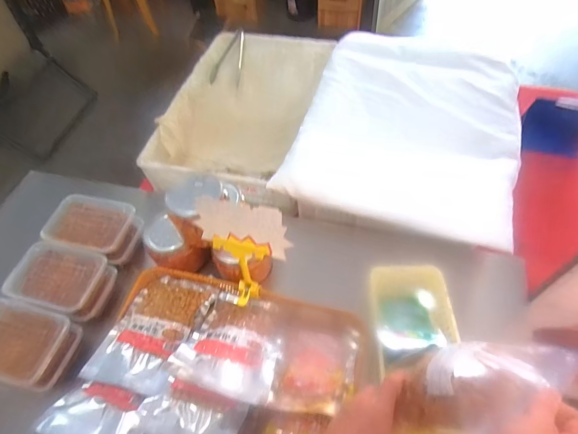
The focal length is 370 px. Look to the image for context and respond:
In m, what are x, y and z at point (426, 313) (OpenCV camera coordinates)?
(0.243, 0.171, 0.657)

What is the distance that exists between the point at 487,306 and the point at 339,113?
0.56m

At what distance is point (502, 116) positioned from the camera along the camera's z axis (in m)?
0.91

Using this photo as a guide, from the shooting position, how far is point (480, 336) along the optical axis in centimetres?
81.6

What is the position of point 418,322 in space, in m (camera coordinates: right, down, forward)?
(0.221, 0.181, 0.636)

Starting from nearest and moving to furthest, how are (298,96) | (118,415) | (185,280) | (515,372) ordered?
(515,372)
(118,415)
(185,280)
(298,96)

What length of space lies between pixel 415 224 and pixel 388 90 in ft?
1.36

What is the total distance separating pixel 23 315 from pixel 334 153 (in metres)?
0.68

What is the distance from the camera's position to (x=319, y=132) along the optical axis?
34.78 inches

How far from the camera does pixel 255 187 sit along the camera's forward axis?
2.912 feet

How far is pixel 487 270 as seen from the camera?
0.81m

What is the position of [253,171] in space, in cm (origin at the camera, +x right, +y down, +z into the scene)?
(-10.1, -12.9, 105.5)

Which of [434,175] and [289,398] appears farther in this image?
[434,175]

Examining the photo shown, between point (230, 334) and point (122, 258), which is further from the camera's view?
point (122, 258)

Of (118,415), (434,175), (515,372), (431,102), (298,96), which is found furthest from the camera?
(298,96)

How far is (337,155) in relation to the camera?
86.0 cm

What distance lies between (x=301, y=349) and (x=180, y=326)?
0.723ft

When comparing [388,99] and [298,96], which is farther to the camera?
[298,96]

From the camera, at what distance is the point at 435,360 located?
491 millimetres

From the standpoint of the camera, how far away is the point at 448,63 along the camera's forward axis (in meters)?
1.06

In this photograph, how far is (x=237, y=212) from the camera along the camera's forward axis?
2.241 feet

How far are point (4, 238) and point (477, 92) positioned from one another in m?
1.28

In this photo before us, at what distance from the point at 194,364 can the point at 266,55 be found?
935mm
